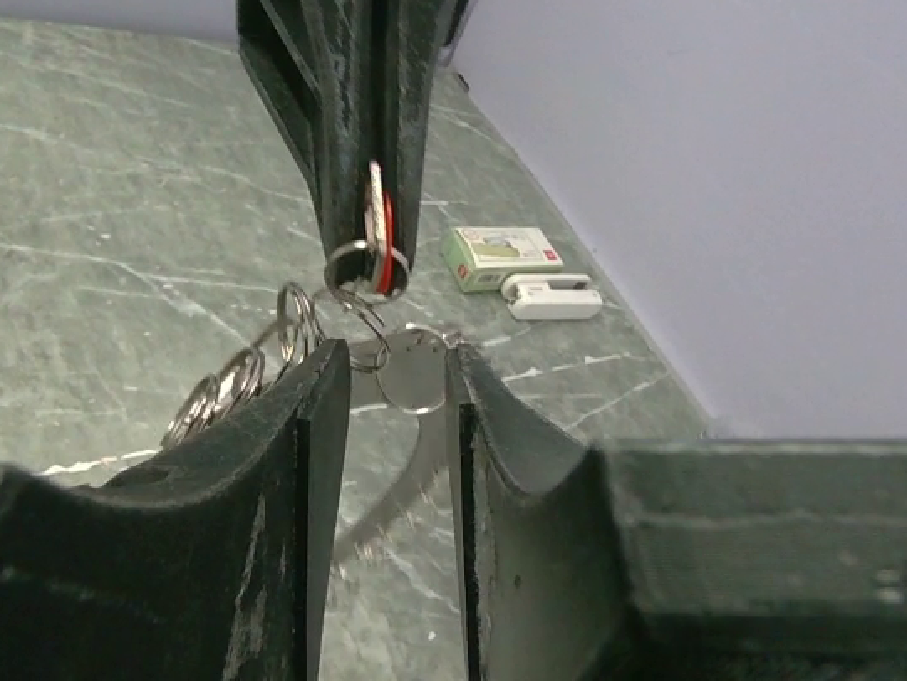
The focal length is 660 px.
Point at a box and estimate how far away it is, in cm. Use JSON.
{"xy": [483, 257], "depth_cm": 62.2}
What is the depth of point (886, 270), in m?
0.526
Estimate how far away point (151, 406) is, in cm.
43.8
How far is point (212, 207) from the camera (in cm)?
58.5
